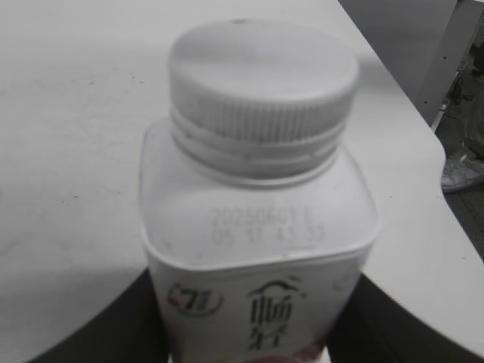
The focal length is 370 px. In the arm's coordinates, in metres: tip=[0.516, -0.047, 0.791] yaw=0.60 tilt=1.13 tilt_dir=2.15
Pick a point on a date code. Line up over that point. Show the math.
Date code: pixel (258, 228)
Spot straight below the gripper: (242, 343)
Offset right in the picture ≈ -0.002 m
Offset up in the picture ≈ -0.015 m, after correcting for the viewing angle (in raw pixels, the point is above the landing spot)
Picture right, in the arm's axes = (cos(yaw), sin(yaw)) = (cos(0.60), sin(0.60)) = (0.825, 0.565)
Picture up, in the arm's axes = (-sin(yaw), cos(yaw)) = (-0.565, 0.825)
Move = offset right × picture right + offset up × picture up = -0.002 × (0.825, 0.565) + (-0.015) × (-0.565, 0.825) = (0.007, -0.014) m
Goal = tip + move = (0.516, -0.047) + (0.007, -0.014) = (0.523, -0.061) m
Distance to move = √(0.007² + (-0.014)²) = 0.016 m
Lined up already (within 0.02 m)? 0.016 < 0.02, so yes
